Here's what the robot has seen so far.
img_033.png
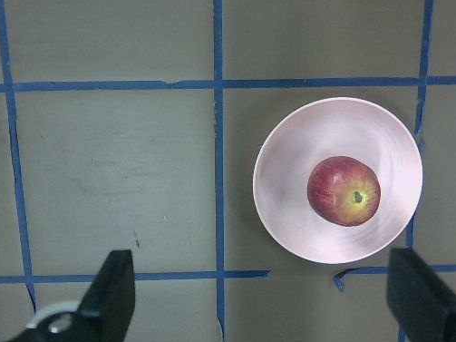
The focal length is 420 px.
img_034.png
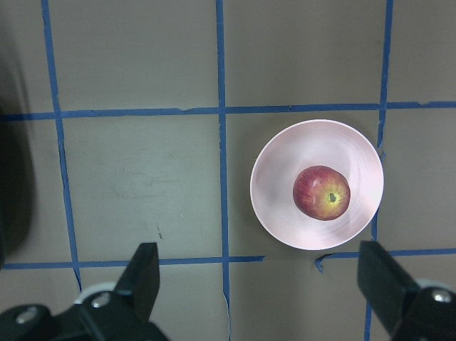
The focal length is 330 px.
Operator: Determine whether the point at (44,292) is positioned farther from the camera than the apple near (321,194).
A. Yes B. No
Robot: A.
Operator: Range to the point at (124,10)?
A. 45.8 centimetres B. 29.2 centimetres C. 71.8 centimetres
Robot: A.
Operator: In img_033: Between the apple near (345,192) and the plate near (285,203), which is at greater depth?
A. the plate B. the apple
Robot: A.
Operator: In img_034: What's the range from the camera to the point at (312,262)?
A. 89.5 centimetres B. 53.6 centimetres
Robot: B.
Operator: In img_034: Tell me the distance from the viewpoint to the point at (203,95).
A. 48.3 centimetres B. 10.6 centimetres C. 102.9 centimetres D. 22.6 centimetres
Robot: A.
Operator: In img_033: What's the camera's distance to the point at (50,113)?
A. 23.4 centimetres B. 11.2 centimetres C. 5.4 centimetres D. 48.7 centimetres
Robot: D.
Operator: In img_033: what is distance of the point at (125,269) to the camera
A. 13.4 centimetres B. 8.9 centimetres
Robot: A.
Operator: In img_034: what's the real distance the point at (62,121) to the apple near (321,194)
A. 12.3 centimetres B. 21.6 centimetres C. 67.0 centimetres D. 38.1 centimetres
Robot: D.
